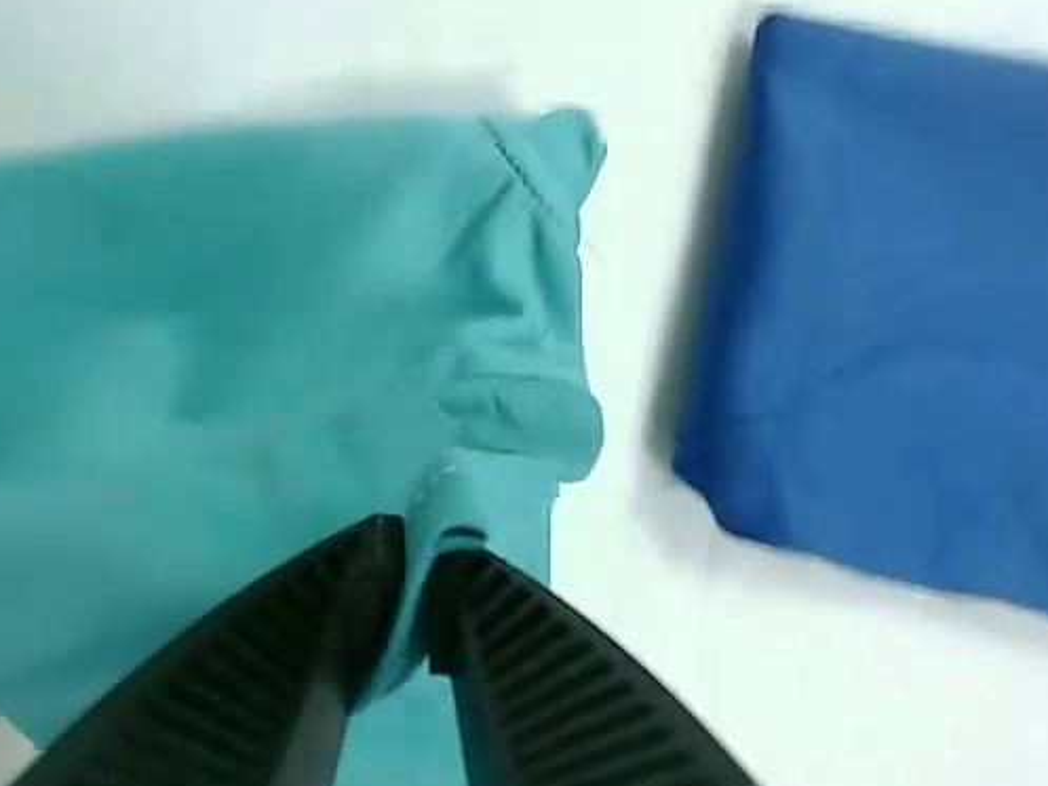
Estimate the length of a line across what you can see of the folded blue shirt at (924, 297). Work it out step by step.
Actual size ≈ 13.7 cm
Edge pixels: (874, 573), (970, 51)
Apparent size = √((970 − 874)² + (573 − 51)²) = 531 px
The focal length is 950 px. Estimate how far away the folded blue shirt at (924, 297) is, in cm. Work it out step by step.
Depth = focal length × actual size ÷ apparent size = 950 × 13.7 ÷ 531 = 24.5 cm
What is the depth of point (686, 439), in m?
0.255
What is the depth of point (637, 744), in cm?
9.0
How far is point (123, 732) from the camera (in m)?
0.090
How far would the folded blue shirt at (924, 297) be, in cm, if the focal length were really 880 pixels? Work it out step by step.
Depth = focal length × actual size ÷ apparent size = 880 × 13.7 ÷ 531 = 22.7 cm
